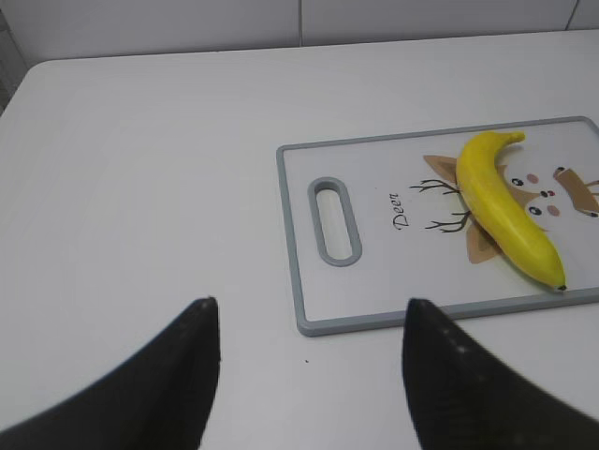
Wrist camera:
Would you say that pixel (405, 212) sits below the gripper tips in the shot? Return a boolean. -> False
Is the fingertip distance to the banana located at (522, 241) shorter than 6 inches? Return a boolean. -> False
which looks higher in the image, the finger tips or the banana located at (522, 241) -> The banana located at (522, 241)
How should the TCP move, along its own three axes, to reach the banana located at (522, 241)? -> Right: 7.0 inches, then down: 3.5 inches, then forward: 9.7 inches
